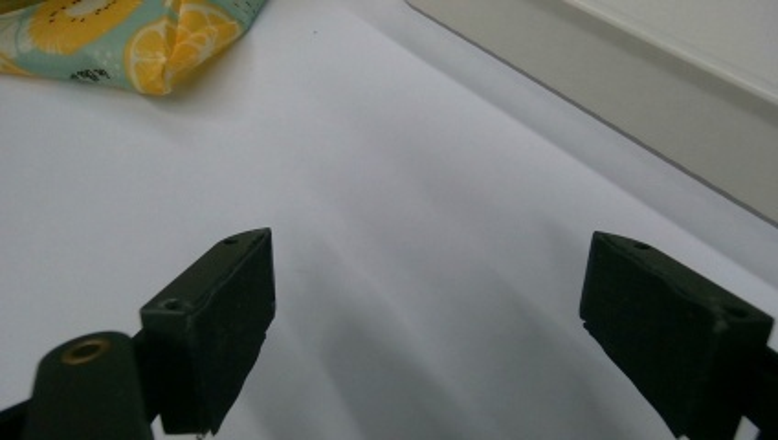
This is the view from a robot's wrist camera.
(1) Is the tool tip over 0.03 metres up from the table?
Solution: no
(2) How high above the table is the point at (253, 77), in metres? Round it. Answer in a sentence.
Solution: Relative to the table, the height of the point at (253, 77) is 0.00 metres.
